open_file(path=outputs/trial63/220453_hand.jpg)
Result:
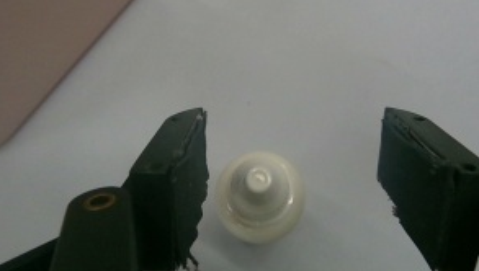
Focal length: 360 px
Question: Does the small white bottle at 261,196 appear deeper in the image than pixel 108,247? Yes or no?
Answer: yes

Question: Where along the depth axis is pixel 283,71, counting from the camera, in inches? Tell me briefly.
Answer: That's 7.3 inches.

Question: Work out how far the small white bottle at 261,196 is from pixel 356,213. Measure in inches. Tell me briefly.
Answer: Close to 1.8 inches.

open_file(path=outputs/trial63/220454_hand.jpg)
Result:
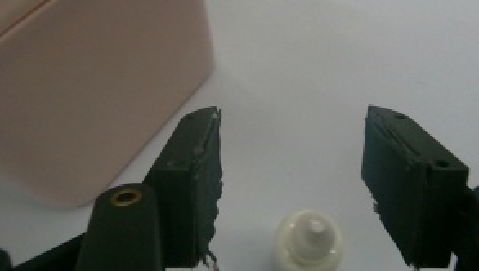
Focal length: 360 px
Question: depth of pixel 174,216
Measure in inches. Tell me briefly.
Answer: About 2.9 inches.

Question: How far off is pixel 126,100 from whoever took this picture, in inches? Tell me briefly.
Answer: Around 7.9 inches.

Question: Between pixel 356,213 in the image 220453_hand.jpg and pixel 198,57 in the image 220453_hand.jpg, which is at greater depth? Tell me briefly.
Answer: Pixel 198,57 in the image 220453_hand.jpg is the more distant one.

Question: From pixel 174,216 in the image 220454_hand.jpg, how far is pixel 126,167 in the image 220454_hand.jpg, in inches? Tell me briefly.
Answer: It's about 6.9 inches.

